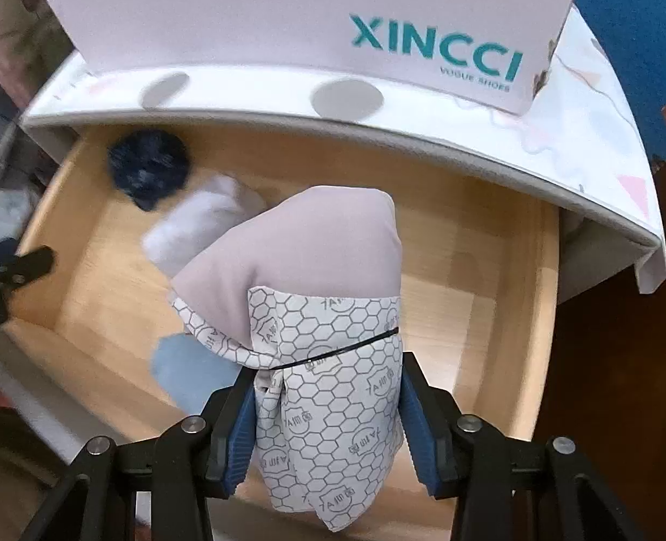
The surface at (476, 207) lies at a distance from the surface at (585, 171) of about 15.1 cm.
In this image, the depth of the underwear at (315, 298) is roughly 8.9 cm.
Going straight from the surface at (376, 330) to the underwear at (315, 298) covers 2.1 cm.
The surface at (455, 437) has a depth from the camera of 7.3 cm.
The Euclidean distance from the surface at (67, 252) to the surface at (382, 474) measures 34.6 cm.
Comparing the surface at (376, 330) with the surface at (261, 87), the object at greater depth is the surface at (261, 87).
